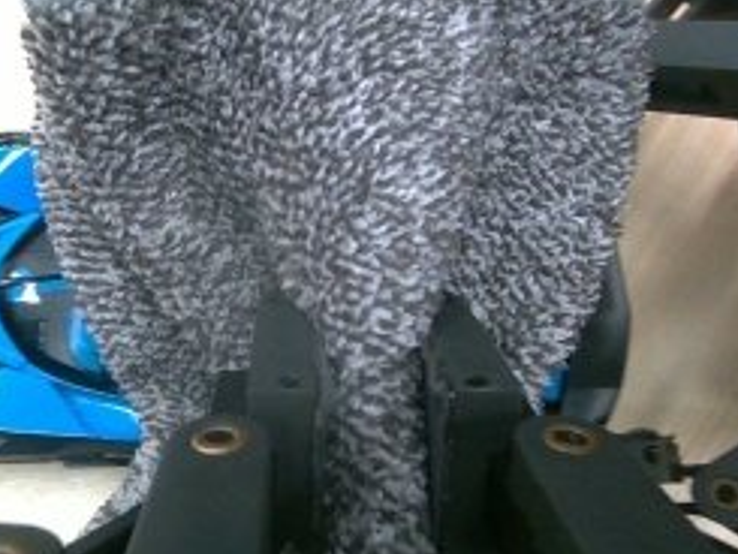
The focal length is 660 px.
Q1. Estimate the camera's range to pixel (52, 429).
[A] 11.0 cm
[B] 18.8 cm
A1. [A] 11.0 cm

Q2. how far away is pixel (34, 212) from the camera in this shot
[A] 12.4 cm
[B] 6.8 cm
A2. [A] 12.4 cm

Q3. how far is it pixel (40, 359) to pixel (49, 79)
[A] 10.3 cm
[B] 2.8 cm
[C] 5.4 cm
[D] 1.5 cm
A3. [C] 5.4 cm

